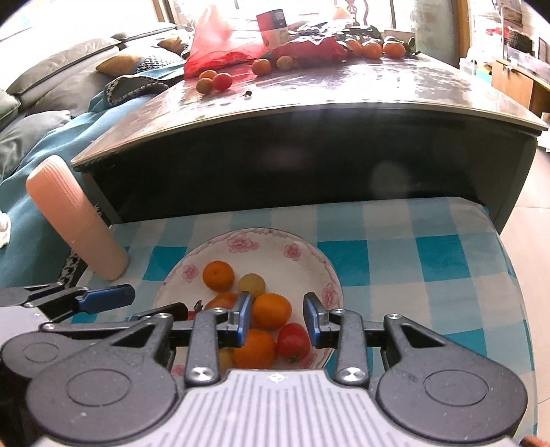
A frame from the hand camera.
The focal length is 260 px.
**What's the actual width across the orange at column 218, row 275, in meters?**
about 0.033 meters

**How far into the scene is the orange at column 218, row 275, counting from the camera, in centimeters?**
about 24.9 centimeters

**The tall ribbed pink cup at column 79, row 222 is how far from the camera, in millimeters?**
about 238 millimeters

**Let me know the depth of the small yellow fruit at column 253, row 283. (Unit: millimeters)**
about 236 millimeters

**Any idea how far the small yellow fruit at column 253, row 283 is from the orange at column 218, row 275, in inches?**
about 1.5 inches

